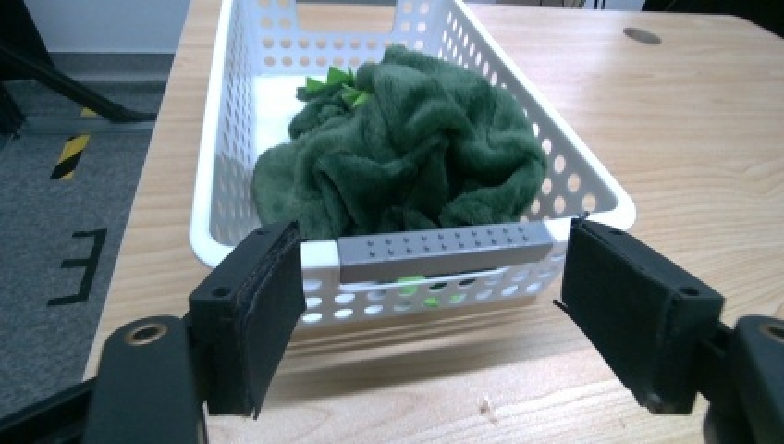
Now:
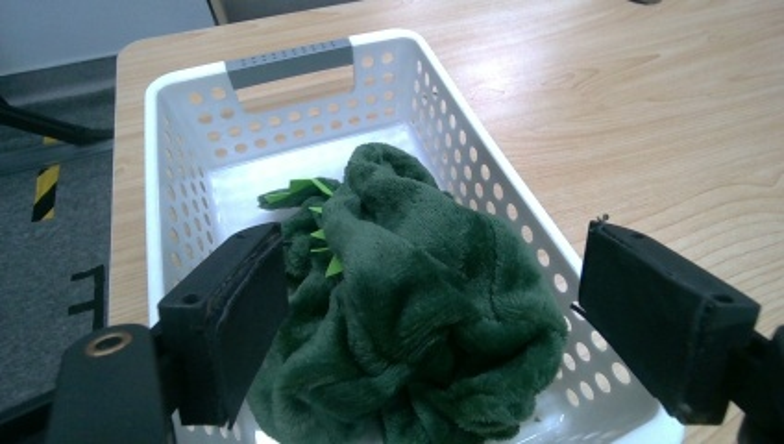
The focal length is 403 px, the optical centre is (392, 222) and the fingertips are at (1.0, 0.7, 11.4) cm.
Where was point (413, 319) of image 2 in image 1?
[423, 117]
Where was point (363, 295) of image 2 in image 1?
[387, 89]
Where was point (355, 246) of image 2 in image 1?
[385, 68]
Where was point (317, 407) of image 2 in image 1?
[329, 182]
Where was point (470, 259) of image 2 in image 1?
[474, 106]
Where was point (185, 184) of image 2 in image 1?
[240, 75]
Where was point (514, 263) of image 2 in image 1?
[510, 112]
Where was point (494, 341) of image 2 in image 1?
[486, 159]
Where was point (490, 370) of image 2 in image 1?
[480, 188]
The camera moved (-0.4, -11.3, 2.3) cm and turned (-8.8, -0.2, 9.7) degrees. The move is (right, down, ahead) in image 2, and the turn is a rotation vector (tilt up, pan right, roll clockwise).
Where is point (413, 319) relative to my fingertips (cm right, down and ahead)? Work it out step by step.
Match in image 1: (423, 117)
Lens distortion: small
Corrected for the turn = (423, 117) rotated by (8.8, 0.2, -9.7) degrees = (402, 44)
Disparity in y = 44 − 319 = -275 px
Pixels from centre = 44 − 222 = -178 px
Depth = (focal length × move down − pixels from centre × move ahead) / disparity = (403 × (-11.3) − (-178) × 2.3) / (-275) = (-4553.9 − (-409.4)) / (-275) = -4144.5 / (-275) = 15.1 cm
Right of the camera = (x − centre x) × depth / focal length = (413 − 392) × 15.1 / 403 = 0.8 cm
Down from the camera = (y − centre y) × depth / focal length = (319 − 222) × 15.1 / 403 = 3.6 cm
From the fingertips = (right, down, depth) − fingertips = (0.8, 3.6, 15.1) − (1.0, 0.7, 11.4) = (-0.2, 2.9, 3.7) cm
Between the fingers? no
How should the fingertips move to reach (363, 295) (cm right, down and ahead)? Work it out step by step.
Match in image 1: (387, 89)
Lens distortion: small
Corrected for the turn = (387, 89) rotated by (8.8, 0.2, -9.7) degrees = (359, 19)
Disparity in y = 19 − 295 = -276 px
Pixels from centre = 19 − 222 = -203 px
Depth = (focal length × move down − pixels from centre × move ahead) / disparity = (403 × (-11.3) − (-203) × 2.3) / (-276) = (-4553.9 − (-466.9)) / (-276) = -4087 / (-276) = 14.8 cm
Right of the camera = (x − centre x) × depth / focal length = (363 − 392) × 14.8 / 403 = -1.1 cm
Down from the camera = (y − centre y) × depth / focal length = (295 − 222) × 14.8 / 403 = 2.7 cm
From the fingertips = (right, down, depth) − fingertips = (-1.1, 2.7, 14.8) − (1.0, 0.7, 11.4) = (-2.1, 2.0, 3.4) cm
Between the fingers? no
